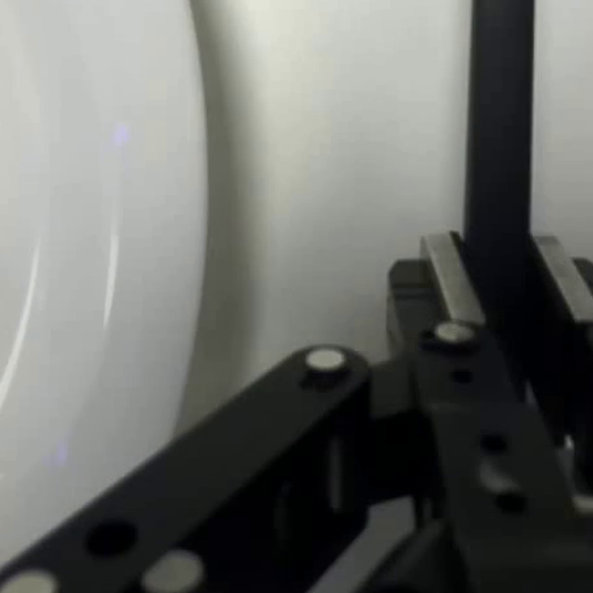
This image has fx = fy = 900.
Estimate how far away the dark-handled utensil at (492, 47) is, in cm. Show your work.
True size ≈ 1.2 cm
Opposite edges: (470, 46), (533, 49)
Size in the image = √((533 − 470)² + (49 − 46)²) = 63 px
Depth = focal length × true size / size in the image = 900 × 1.2 / 63 = 17.1 cm
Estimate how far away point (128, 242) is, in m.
0.178
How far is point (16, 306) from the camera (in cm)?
19.2
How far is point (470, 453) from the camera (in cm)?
9.4
